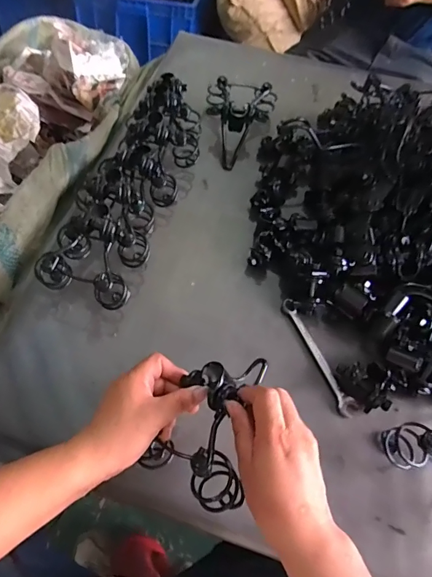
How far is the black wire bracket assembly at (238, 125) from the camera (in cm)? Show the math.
Edge pixels: (224, 76), (225, 170)
True size across the view ~ 16.8 cm
Size in pixels = sqrt((225 - 224)**2 + (170 - 76)**2) = 94 px
Focal length ~ 410 px
Depth = focal length * true size / size in pixels = 410 * 16.8 / 94 = 73.3 cm
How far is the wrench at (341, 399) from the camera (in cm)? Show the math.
Edge pixels: (283, 301), (353, 414)
True size across the view ~ 17.8 cm
Size in pixels = sqrt((353 - 283)**2 + (414 - 301)**2) = 133 px
Depth = focal length * true size / size in pixels = 410 * 17.8 / 133 = 54.9 cm
